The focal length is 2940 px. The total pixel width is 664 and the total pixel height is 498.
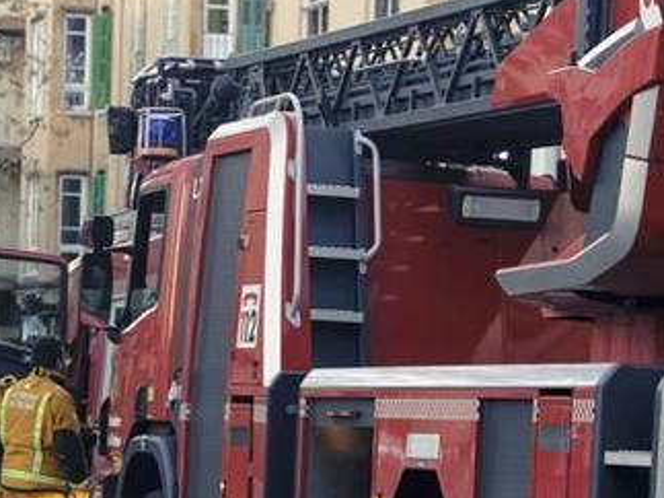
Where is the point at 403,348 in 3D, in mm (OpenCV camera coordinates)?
(349, 485, 14343)

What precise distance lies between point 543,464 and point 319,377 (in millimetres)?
2701

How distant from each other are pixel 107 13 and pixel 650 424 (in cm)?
3828

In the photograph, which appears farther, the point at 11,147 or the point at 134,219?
the point at 11,147

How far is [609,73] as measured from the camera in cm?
1135

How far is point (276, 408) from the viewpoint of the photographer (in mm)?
14001

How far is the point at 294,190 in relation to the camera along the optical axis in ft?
46.7

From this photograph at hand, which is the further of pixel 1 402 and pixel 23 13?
pixel 23 13

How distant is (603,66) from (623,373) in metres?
1.43

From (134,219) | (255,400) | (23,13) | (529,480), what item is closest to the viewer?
(529,480)

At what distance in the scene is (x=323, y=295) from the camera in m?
14.2

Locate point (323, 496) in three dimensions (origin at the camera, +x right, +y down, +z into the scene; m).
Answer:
(-0.04, 1.14, 13.60)

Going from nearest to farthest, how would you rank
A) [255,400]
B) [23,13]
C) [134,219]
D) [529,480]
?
[529,480] < [255,400] < [134,219] < [23,13]

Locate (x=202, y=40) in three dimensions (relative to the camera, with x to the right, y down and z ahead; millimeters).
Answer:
(-1877, -3029, 42701)

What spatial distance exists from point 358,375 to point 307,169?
4.95ft

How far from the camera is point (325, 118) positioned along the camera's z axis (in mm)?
15692

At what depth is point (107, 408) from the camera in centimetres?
1824

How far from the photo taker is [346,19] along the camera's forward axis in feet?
118

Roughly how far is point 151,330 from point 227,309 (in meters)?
1.50

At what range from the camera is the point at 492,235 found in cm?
1455

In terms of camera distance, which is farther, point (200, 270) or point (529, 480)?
point (200, 270)

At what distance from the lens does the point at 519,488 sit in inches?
446

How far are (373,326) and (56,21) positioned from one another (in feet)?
124
